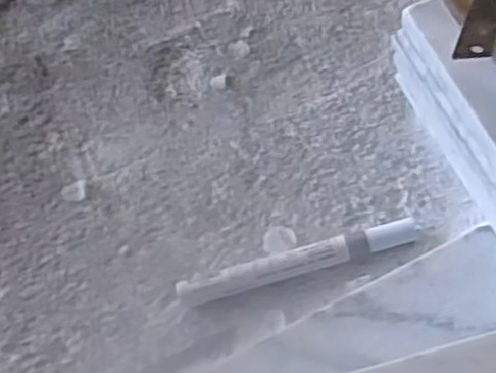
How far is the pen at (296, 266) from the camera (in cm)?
45.4
